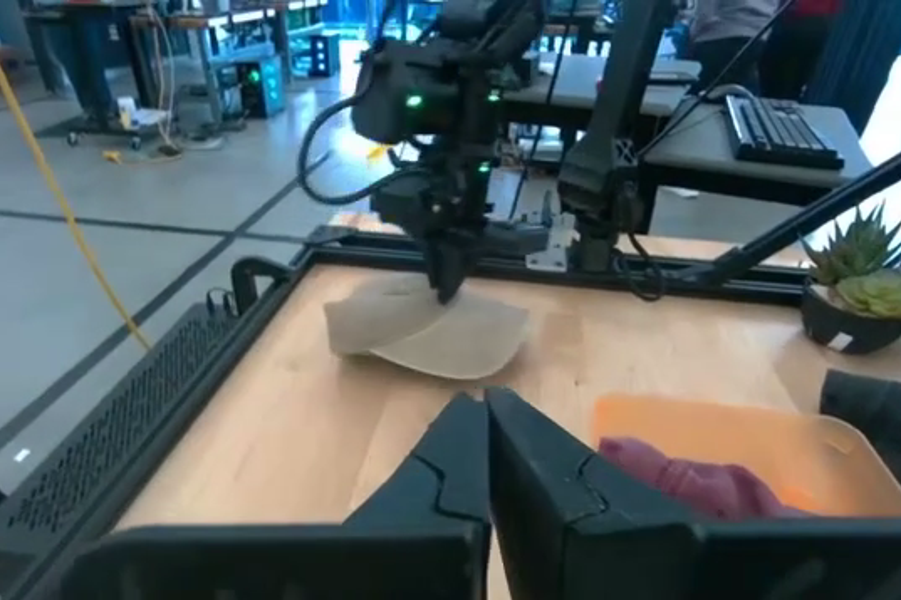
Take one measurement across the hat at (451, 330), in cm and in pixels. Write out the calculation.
Physical span ≈ 19.5 cm
Edges: (330, 303), (519, 345)
Span in the image = √((519 - 330)² + (345 - 303)²) = 194 px
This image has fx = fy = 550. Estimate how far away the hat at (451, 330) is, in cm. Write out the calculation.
Distance = focal length × physical span / span in the image = 550 × 19.5 / 194 = 55.3 cm
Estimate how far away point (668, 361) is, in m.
0.558
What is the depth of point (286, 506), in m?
0.400
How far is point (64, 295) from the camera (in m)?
2.333
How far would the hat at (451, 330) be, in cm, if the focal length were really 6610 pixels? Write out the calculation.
Distance = focal length × physical span / span in the image = 6610 × 19.5 / 194 = 664.4 cm
